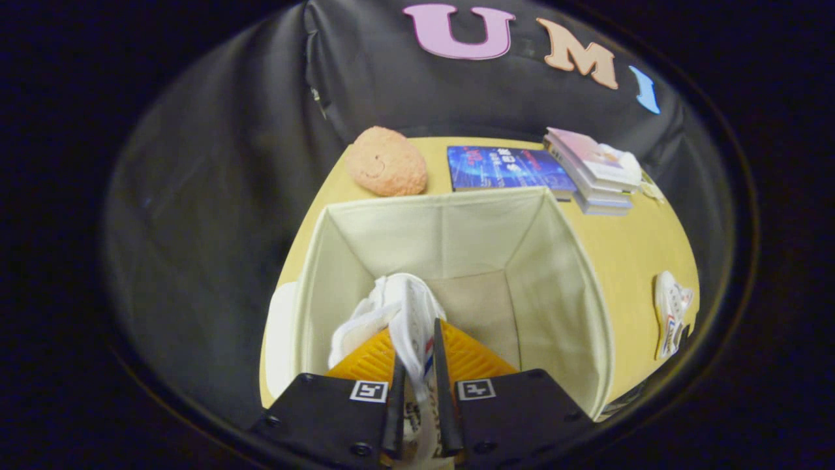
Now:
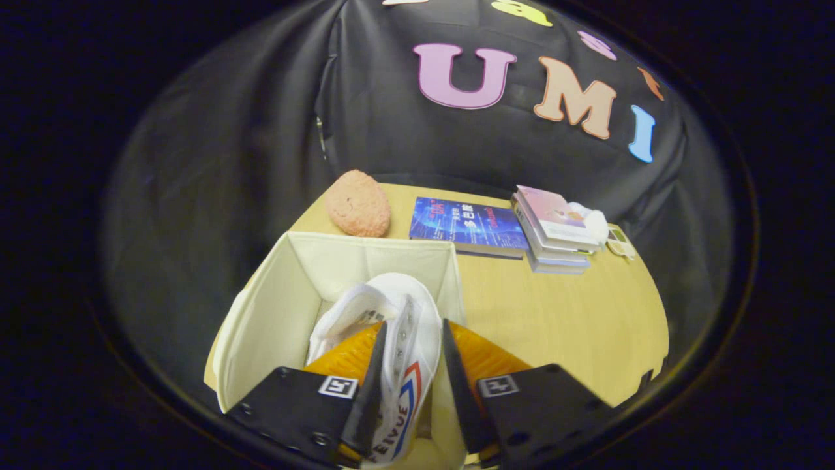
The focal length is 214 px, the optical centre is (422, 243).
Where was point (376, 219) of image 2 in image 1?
[414, 173]
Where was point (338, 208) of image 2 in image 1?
[367, 169]
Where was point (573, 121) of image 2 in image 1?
[583, 71]
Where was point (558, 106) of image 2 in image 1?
[566, 58]
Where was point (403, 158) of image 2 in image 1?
[416, 112]
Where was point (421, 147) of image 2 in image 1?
[434, 99]
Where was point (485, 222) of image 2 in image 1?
[527, 164]
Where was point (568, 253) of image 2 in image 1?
[614, 194]
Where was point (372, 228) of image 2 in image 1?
[411, 184]
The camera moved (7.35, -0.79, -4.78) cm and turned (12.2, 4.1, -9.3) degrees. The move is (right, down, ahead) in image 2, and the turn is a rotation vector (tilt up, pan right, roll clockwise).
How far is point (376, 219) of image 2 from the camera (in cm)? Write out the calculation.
Same point in image 1: (414, 173)
Lens distortion: too large to triangulate
Estimated depth ≈ 43.5 cm
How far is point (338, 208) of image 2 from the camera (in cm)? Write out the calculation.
Same point in image 1: (367, 169)
Lens distortion: too large to triangulate
Estimated depth ≈ 43.7 cm
